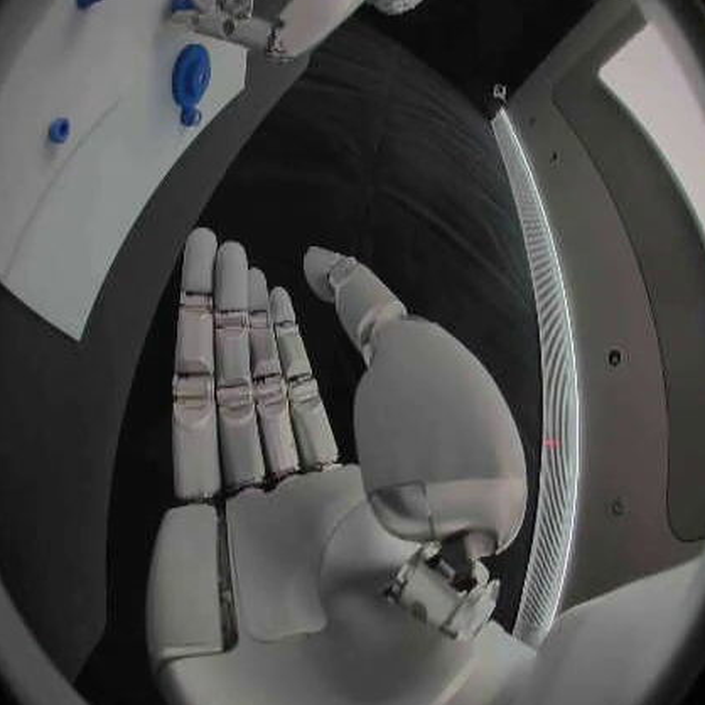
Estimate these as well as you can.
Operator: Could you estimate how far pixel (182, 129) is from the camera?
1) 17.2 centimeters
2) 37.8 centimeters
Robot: 1
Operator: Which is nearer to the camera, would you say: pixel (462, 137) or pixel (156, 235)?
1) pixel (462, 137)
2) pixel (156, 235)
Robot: 2
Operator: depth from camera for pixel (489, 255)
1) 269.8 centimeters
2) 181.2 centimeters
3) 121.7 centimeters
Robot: 3
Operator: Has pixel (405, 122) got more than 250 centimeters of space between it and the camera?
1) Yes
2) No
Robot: 2
